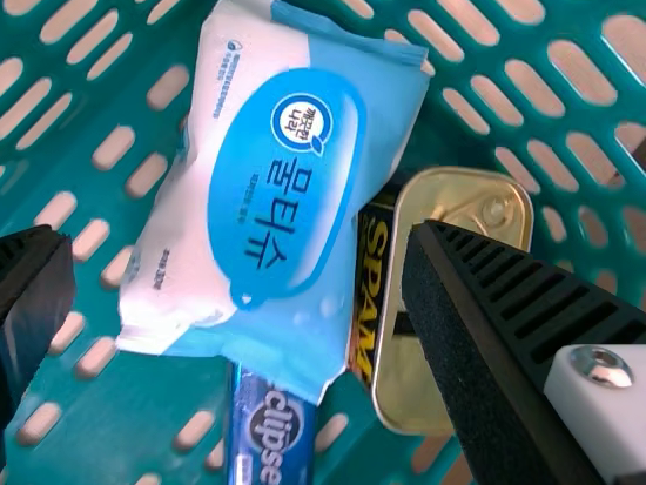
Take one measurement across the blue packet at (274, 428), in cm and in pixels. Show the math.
True span ~ 3.5 cm
Endpoints: (230, 426), (313, 431)
Span in the image = sqrt((313 - 230)**2 + (431 - 426)**2) = 83 px
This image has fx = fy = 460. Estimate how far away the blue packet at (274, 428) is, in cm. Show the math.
Depth = focal length * true span / span in the image = 460 * 3.5 / 83 = 19.4 cm
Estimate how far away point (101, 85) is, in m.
0.172
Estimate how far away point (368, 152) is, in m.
0.152
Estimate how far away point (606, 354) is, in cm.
6.3
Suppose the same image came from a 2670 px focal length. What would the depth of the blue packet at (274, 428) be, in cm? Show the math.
Depth = focal length * true span / span in the image = 2670 * 3.5 / 83 = 112.6 cm
